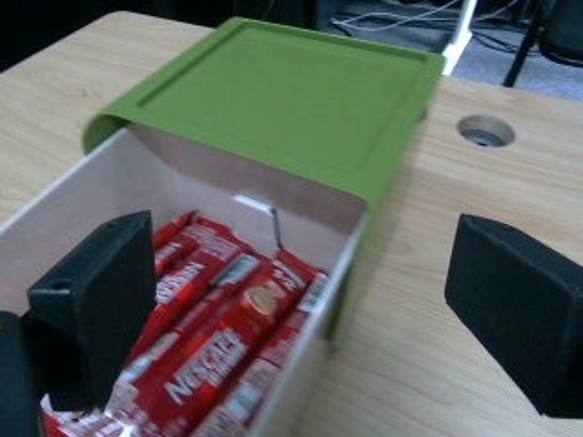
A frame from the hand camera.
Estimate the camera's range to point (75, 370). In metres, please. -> 0.063
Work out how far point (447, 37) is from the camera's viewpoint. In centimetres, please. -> 185.0
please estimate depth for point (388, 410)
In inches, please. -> 8.7
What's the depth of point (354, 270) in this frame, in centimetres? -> 15.1
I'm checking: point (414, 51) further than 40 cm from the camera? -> no
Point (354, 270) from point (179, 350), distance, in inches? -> 3.1
